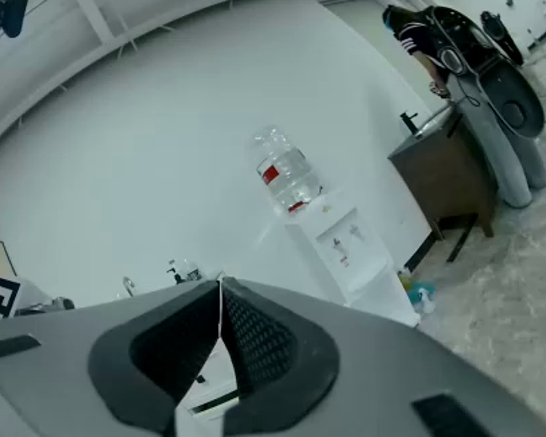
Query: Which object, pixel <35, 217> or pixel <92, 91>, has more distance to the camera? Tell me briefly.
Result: Measured from the camera, the farther of pixel <35, 217> and pixel <92, 91> is pixel <92, 91>.
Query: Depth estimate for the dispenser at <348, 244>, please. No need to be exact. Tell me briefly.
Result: The camera sees the dispenser at <348, 244> at a depth of 38 inches.
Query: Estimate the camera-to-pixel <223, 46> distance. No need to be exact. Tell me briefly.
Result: The camera sees pixel <223, 46> at a depth of 49 inches.
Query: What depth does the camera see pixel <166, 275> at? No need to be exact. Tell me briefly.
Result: In this image, the depth of pixel <166, 275> is roughly 42 inches.
